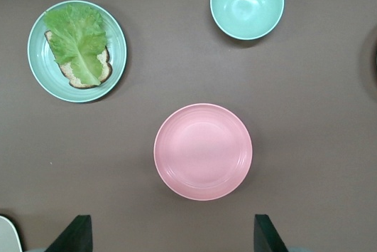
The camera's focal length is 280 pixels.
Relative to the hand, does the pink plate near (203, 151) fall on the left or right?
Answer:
Right
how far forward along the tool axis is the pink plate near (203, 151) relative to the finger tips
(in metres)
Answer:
0.410 meters
